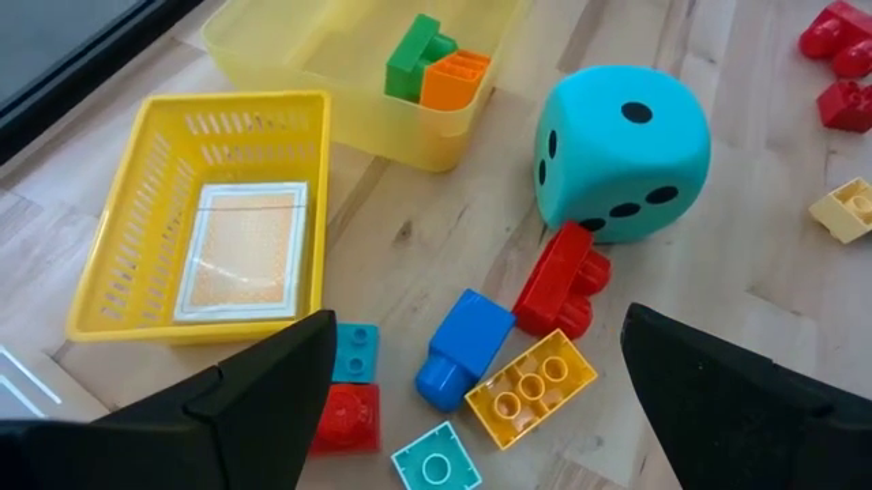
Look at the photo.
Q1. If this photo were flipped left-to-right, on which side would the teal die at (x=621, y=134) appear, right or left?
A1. Left

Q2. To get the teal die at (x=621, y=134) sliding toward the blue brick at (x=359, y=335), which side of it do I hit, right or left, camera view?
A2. Right

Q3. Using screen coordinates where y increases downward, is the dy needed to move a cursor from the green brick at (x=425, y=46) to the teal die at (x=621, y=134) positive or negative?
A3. Positive

